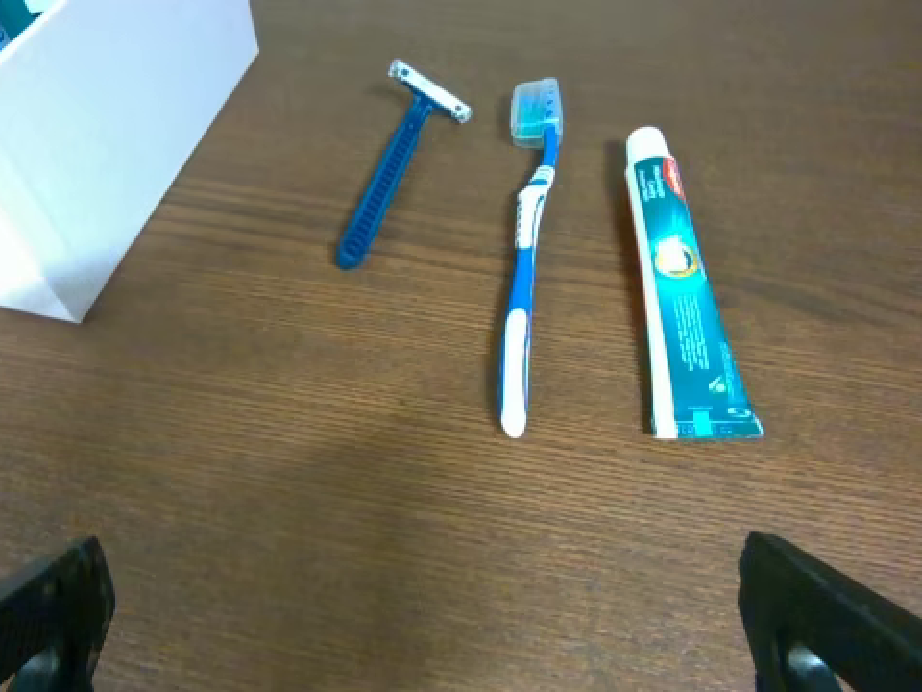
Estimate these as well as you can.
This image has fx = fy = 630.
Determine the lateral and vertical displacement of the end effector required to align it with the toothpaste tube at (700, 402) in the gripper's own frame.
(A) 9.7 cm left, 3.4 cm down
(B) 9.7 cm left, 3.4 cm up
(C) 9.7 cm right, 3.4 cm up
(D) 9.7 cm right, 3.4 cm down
D
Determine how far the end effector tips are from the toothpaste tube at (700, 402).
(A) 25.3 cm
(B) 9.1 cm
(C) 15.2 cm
C
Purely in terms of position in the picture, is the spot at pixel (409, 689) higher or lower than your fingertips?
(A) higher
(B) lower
B
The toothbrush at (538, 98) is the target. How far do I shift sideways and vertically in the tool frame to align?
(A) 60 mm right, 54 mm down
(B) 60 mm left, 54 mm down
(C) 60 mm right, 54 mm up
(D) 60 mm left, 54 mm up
C
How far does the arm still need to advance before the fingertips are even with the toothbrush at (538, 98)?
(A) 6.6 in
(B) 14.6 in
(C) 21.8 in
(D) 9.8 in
D
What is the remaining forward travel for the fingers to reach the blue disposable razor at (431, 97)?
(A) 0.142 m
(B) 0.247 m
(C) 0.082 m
B
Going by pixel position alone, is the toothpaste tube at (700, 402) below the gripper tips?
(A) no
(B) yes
A
